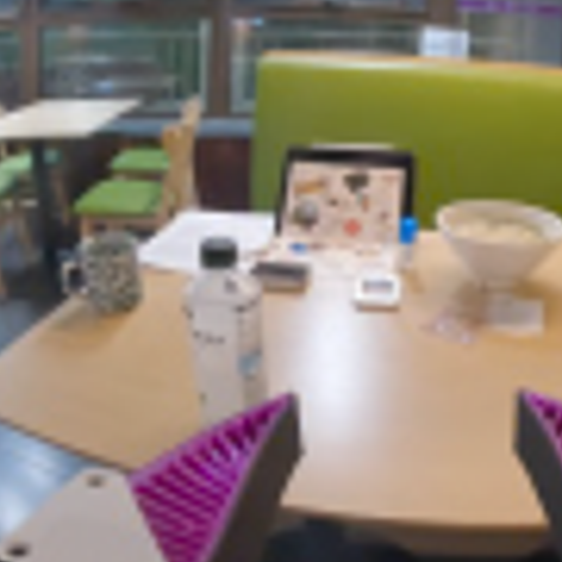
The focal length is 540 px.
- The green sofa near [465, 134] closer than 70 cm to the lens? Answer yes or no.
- no
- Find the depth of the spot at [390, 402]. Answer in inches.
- roughly 21.5 in
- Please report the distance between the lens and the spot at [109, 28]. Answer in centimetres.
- roughly 323.2 cm
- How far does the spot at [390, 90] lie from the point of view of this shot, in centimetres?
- roughly 140.9 cm
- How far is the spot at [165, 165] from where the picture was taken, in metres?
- roughly 2.644 m
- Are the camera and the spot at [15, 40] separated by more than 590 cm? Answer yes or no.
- no
